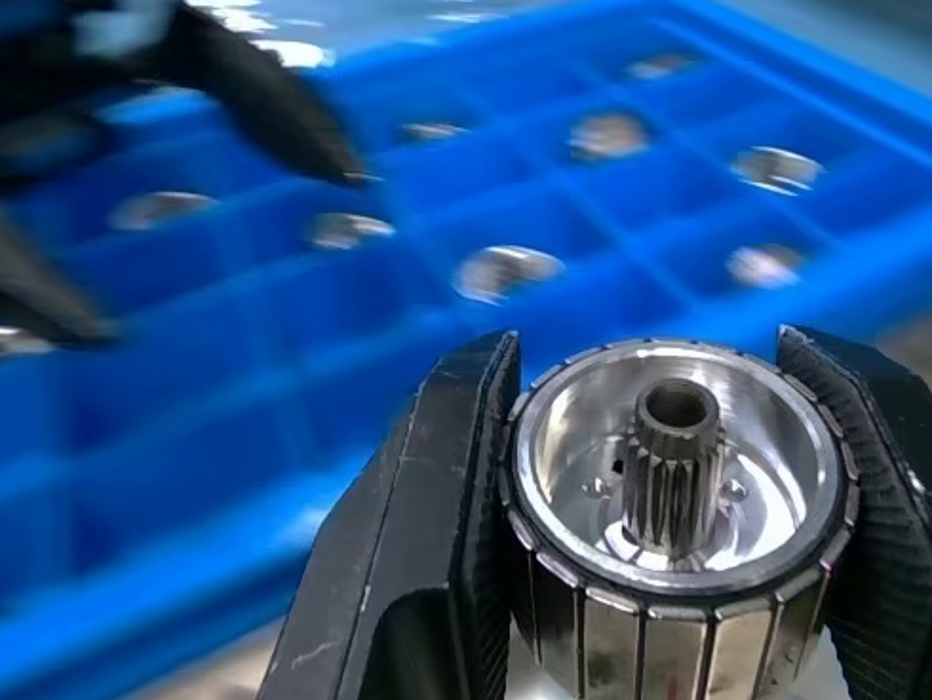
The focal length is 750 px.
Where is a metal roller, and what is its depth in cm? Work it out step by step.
Location: (676, 503)
Opposite edges: (512, 535), (849, 535)
Size in the image = 849 − 512 = 337 px
True size ≈ 3.1 cm
Distance = focal length × true size ÷ size in the image = 750 × 3.1 ÷ 337 = 6.9 cm
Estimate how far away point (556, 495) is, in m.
0.08
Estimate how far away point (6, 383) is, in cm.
18.4
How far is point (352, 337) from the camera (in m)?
0.21
